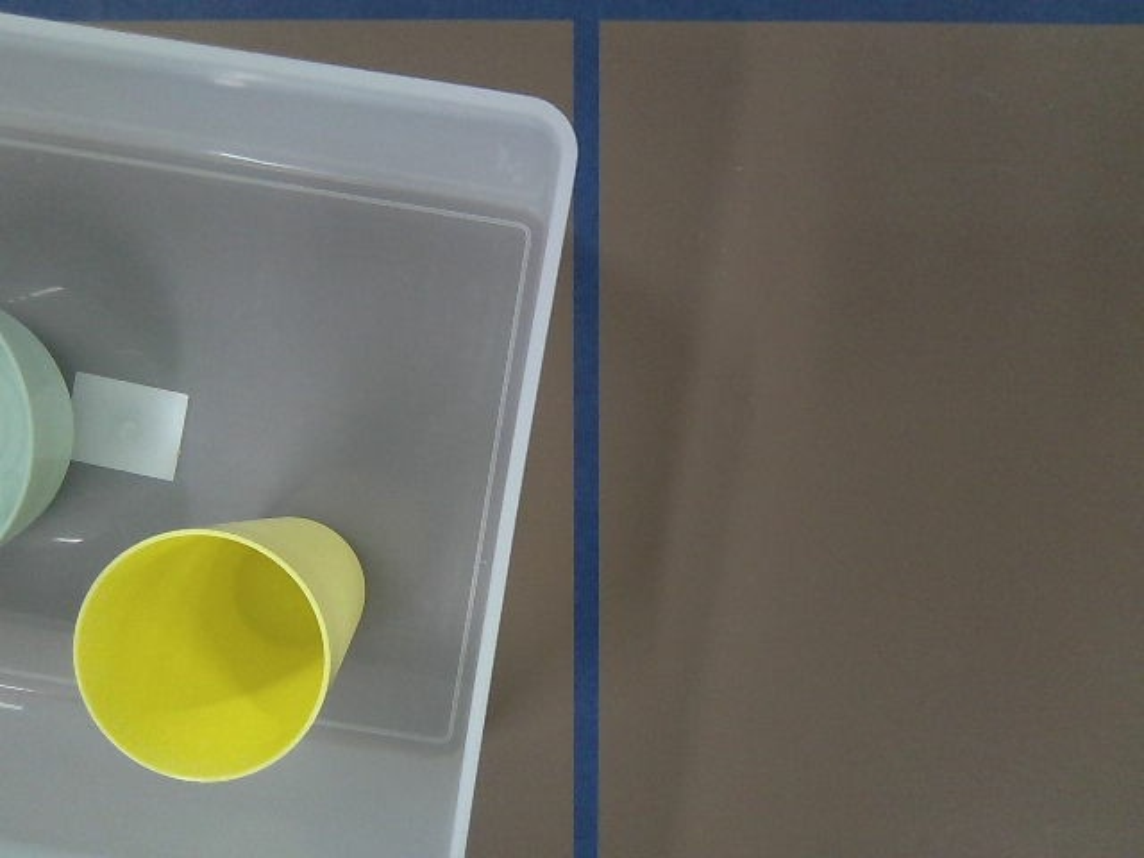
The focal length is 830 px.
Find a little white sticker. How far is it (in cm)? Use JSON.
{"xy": [129, 424], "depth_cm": 32.6}
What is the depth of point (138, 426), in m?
0.326
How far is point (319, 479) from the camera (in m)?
0.327
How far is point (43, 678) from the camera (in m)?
0.333
